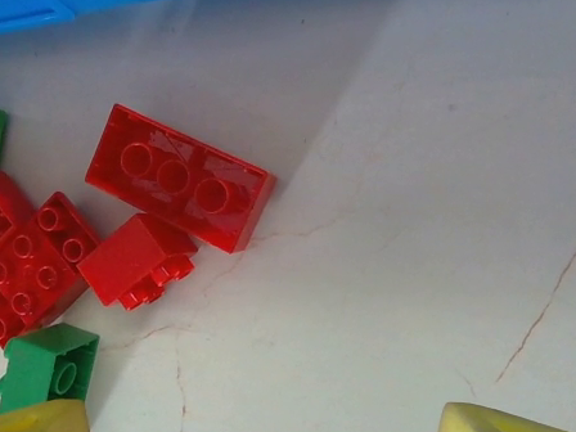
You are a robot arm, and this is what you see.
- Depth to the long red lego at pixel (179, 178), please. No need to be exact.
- Roughly 182 mm.
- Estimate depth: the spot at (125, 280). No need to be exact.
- Roughly 174 mm.
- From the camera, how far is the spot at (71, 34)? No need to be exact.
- Roughly 213 mm.
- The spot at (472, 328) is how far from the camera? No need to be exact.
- Roughly 184 mm.
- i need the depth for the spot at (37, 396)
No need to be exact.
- Roughly 180 mm.
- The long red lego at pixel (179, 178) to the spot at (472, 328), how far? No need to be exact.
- Roughly 119 mm.
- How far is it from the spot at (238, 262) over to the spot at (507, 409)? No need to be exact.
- Roughly 112 mm.
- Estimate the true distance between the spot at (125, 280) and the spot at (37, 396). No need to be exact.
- Roughly 58 mm.
